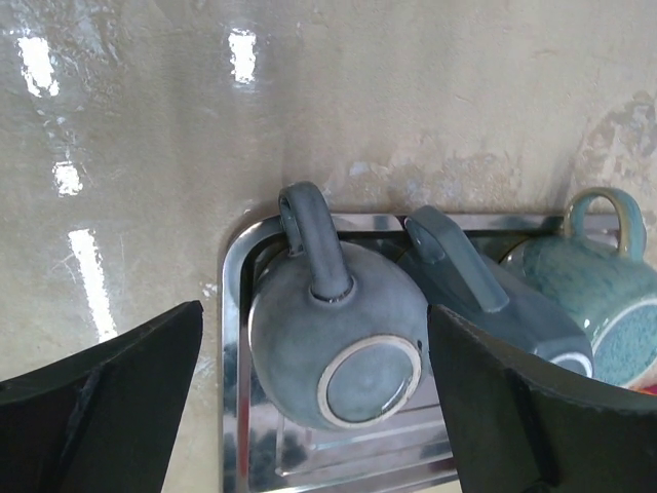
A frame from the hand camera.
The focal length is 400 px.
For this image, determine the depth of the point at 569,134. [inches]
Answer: around 11.1 in
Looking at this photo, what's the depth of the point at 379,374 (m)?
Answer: around 0.181 m
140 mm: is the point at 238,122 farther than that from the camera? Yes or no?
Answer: yes
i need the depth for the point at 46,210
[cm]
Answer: around 19.6 cm
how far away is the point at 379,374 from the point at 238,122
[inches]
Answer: around 5.7 in
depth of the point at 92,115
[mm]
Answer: around 188 mm
